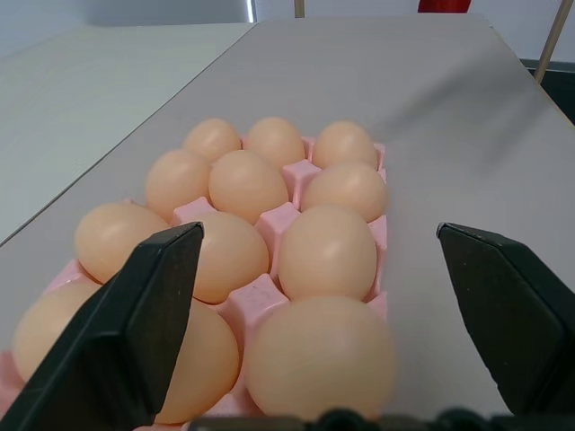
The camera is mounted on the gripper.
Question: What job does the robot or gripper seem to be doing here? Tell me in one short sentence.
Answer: It seems to be picking eggs from a carton or placing them in it.

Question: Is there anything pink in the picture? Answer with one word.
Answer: Yes

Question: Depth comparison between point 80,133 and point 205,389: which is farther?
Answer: point 80,133

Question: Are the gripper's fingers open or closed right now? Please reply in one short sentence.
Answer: The gripper is open, with a wide gap between its two dark fingers.

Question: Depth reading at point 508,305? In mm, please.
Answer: 72

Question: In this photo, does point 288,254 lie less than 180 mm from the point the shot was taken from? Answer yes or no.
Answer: yes

